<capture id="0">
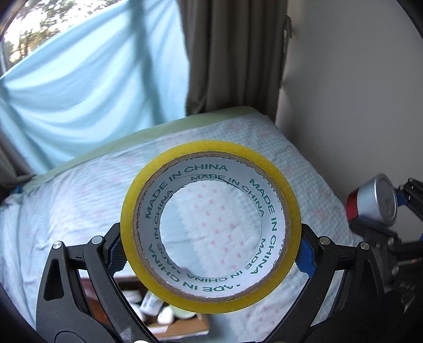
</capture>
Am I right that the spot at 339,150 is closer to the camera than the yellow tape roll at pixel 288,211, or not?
No
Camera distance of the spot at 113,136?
About 82.3 centimeters
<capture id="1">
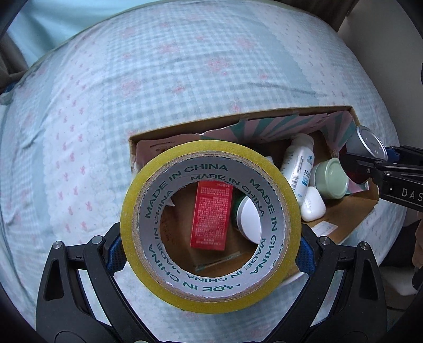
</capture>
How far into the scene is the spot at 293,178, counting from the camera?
About 19.1 centimeters
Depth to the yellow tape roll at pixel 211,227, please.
About 16.9 centimeters
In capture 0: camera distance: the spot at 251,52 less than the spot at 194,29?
No
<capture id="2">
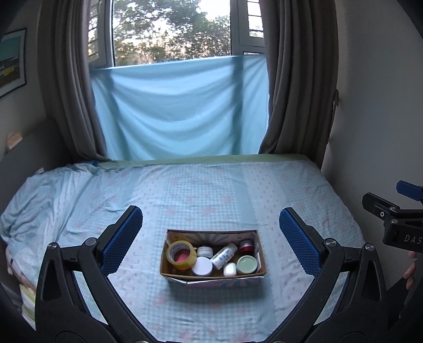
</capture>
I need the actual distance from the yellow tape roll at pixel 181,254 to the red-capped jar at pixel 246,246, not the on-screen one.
About 22.2 centimeters
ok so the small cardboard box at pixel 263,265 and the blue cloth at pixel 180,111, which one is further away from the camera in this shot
The blue cloth
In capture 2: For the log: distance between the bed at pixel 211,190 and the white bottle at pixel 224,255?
About 35.4 centimeters
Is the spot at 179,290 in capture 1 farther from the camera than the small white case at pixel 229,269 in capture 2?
No
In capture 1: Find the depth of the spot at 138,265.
About 6.4 centimeters
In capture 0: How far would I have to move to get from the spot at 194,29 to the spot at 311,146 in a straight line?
About 71.0 centimeters
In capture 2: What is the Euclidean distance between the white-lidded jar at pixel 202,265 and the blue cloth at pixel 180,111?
About 92.5 centimeters
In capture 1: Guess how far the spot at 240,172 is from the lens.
About 9.2 centimeters
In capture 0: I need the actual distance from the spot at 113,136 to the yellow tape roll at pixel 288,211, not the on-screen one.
About 98.3 centimeters
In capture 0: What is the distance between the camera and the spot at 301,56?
About 52.5 centimeters
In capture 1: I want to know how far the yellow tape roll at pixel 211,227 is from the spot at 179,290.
About 11.0 centimeters
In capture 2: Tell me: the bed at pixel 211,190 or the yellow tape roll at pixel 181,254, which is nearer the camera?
The yellow tape roll
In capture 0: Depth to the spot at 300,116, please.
About 68.7 centimeters
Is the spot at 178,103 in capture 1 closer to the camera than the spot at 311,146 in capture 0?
Yes
